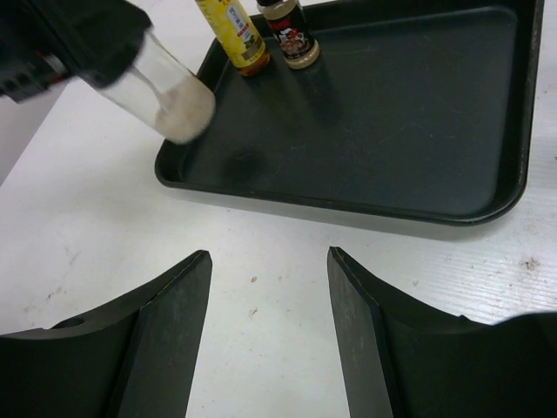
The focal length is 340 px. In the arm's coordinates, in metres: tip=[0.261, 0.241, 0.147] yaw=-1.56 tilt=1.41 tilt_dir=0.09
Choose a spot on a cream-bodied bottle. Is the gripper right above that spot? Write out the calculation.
Cream-bodied bottle: pixel (285, 16)
Where the gripper would land: (347, 316)
Offset right in the picture ≈ -0.010 m
Offset up in the picture ≈ 0.264 m
Picture right, in the arm's axes = (cos(yaw), sin(yaw)) = (cos(-1.56), sin(-1.56)) = (0.011, -1.000)
Picture up, in the arm's axes = (-sin(yaw), cos(yaw)) = (1.000, 0.011)
Move = offset right × picture right + offset up × picture up = -0.010 × (0.011, -1.000) + 0.264 × (1.000, 0.011) = (0.264, 0.013) m
New position = tip + move = (0.261, 0.241) + (0.264, 0.013) = (0.525, 0.254) m
Distance to move = √(0.264² + 0.013²) = 0.264 m
Lined up (within 0.02 m)? 0.264 ≥ 0.02, so no
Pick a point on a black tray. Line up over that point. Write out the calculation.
Black tray: pixel (406, 124)
Where the gripper would land: (347, 316)
Offset right in the picture ≈ 0.072 m
Offset up in the picture ≈ 0.154 m
Picture right, in the arm's axes = (cos(yaw), sin(yaw)) = (cos(-1.56), sin(-1.56)) = (0.011, -1.000)
Picture up, in the arm's axes = (-sin(yaw), cos(yaw)) = (1.000, 0.011)
Move = offset right × picture right + offset up × picture up = 0.072 × (0.011, -1.000) + 0.154 × (1.000, 0.011) = (0.155, -0.070) m
New position = tip + move = (0.261, 0.241) + (0.155, -0.070) = (0.416, 0.171) m
Distance to move = √(0.155² + (-0.070)²) = 0.170 m
Already lined up (within 0.02 m)? 0.170 ≥ 0.02, so no
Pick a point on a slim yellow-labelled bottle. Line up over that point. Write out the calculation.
Slim yellow-labelled bottle: pixel (238, 37)
Where the gripper would land: (347, 316)
Offset right in the picture ≈ -0.068 m
Offset up in the picture ≈ 0.285 m
Picture right, in the arm's axes = (cos(yaw), sin(yaw)) = (cos(-1.56), sin(-1.56)) = (0.011, -1.000)
Picture up, in the arm's axes = (-sin(yaw), cos(yaw)) = (1.000, 0.011)
Move = offset right × picture right + offset up × picture up = -0.068 × (0.011, -1.000) + 0.285 × (1.000, 0.011) = (0.284, 0.071) m
New position = tip + move = (0.261, 0.241) + (0.284, 0.071) = (0.545, 0.312) m
Distance to move = √(0.284² + 0.071²) = 0.293 m
Already lined up (within 0.02 m)? 0.293 ≥ 0.02, so no
